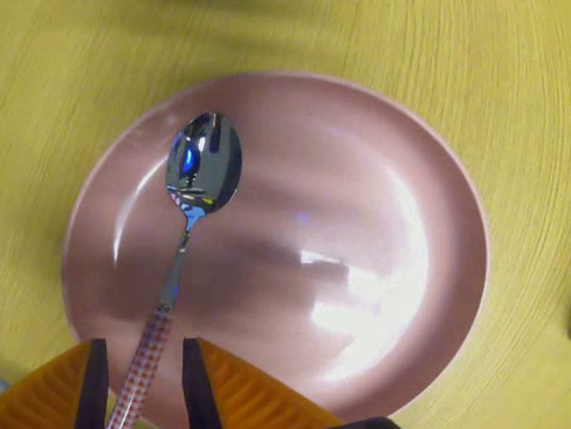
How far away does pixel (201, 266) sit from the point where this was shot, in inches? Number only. 7.5
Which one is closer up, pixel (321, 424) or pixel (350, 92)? pixel (321, 424)
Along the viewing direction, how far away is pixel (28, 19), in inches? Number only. 7.9
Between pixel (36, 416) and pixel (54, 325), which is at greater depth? pixel (54, 325)
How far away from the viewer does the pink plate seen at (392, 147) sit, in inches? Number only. 7.3
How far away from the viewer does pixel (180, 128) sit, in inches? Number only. 7.0
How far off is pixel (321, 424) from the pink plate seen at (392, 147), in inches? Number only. 5.7
